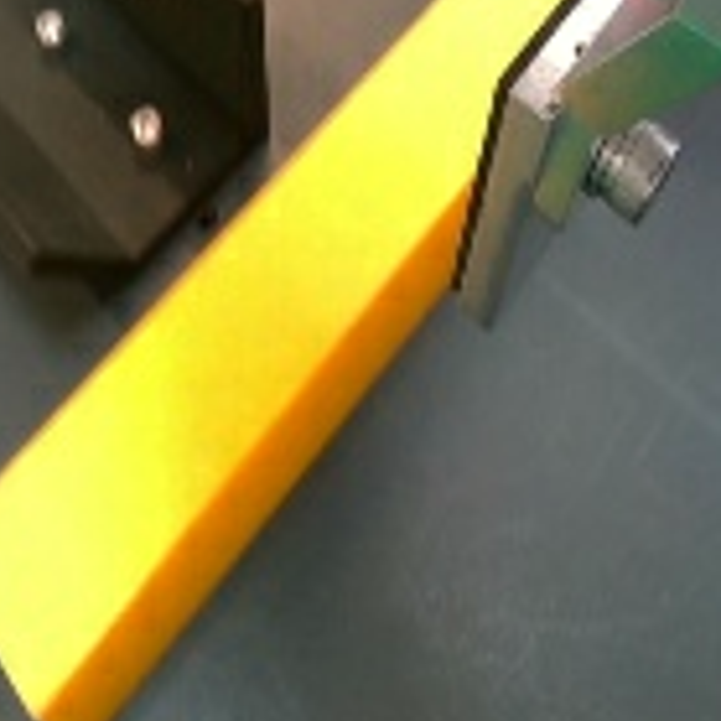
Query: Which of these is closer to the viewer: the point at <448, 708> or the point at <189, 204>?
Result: The point at <448, 708>.
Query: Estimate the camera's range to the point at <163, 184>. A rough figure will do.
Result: 24 centimetres.
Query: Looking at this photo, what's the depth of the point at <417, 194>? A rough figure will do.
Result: 21 centimetres.
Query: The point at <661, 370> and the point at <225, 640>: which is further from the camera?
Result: The point at <661, 370>.
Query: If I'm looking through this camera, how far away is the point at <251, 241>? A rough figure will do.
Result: 20 centimetres.
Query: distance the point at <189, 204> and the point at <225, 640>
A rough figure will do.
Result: 10 centimetres.
